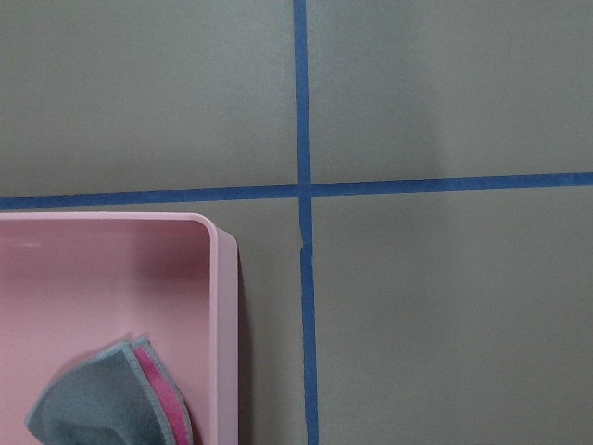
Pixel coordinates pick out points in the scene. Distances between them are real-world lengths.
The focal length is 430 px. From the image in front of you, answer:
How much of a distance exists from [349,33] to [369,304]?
0.719 ft

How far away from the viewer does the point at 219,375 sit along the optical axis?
0.249m

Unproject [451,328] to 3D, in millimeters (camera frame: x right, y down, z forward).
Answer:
(121, 85, 337)

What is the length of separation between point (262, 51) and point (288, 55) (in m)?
0.022

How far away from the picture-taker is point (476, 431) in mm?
333

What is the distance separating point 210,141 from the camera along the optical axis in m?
0.350

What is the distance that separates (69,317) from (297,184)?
0.708 feet

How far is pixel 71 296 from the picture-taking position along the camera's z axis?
0.349 meters

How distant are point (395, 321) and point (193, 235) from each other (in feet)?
0.573

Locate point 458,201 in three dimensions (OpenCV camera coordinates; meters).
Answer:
(0.127, -0.015, 0.340)

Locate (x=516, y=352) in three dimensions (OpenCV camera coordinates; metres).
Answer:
(0.171, 0.103, 0.334)

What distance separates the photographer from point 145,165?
13.85 inches

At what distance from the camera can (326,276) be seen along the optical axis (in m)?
0.342

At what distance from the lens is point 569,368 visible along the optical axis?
1.087ft

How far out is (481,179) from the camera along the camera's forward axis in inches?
13.37

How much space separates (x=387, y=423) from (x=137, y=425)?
0.617 ft

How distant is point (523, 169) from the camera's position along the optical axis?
338 mm

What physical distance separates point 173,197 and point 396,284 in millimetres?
192

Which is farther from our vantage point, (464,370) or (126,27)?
(126,27)
